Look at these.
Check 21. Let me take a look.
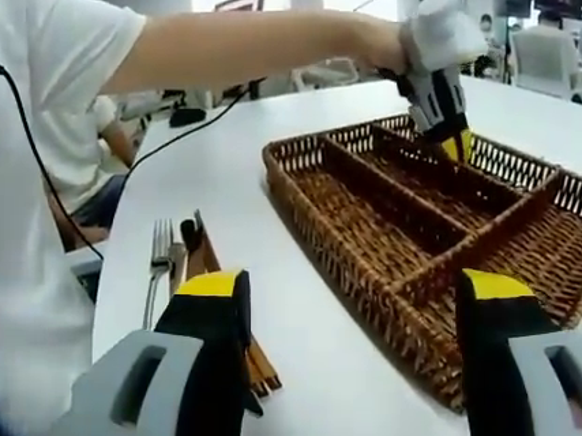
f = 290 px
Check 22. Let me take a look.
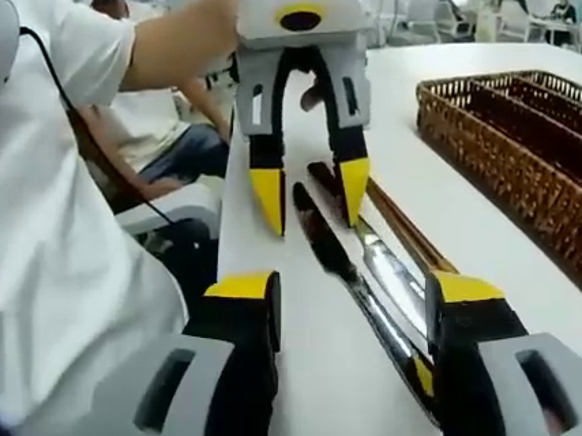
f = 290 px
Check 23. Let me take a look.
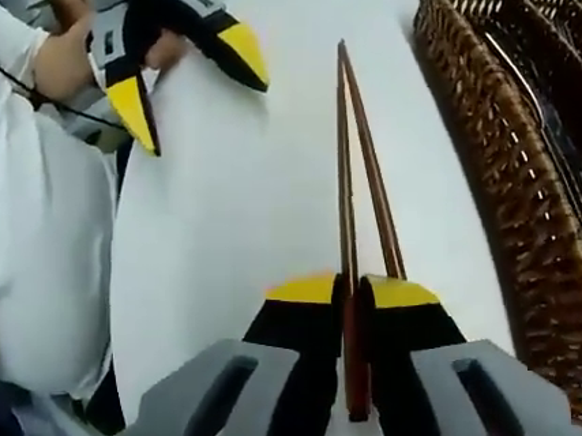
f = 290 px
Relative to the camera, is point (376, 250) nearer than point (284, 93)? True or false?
true
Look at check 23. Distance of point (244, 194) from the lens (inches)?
6.1
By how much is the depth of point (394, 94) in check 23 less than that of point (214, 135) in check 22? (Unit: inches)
30.4
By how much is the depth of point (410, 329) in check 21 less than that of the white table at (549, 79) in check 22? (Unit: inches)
4.7
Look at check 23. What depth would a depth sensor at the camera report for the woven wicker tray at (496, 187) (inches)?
4.6
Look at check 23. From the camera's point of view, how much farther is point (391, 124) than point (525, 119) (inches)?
2.8
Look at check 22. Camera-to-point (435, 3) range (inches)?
71.2
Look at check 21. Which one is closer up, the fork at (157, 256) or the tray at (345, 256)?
tray
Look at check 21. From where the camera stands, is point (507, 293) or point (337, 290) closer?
point (507, 293)
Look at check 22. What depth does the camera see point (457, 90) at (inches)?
11.1
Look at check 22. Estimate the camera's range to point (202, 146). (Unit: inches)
35.2
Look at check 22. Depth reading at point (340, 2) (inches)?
4.3
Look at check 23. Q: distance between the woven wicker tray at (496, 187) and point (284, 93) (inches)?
5.5
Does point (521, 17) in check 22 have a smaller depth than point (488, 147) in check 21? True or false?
false
